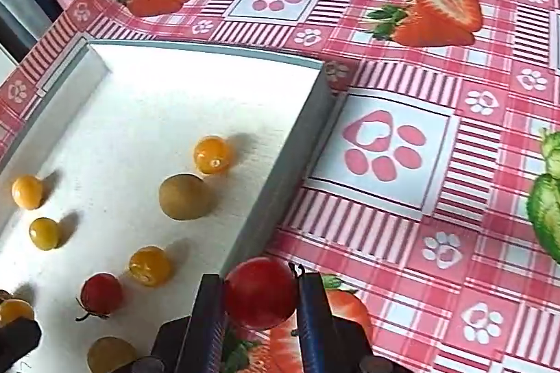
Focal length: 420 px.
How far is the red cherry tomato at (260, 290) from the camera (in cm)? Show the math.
Actual size ≈ 2.1 cm
Opposite edges: (255, 257), (266, 329)
Apparent size = √((266 − 255)² + (329 − 257)²) = 73 px
Distance = focal length × actual size ÷ apparent size = 420 × 2.1 ÷ 73 = 12.1 cm
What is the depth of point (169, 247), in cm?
22.8
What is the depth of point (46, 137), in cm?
30.3
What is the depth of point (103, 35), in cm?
35.4
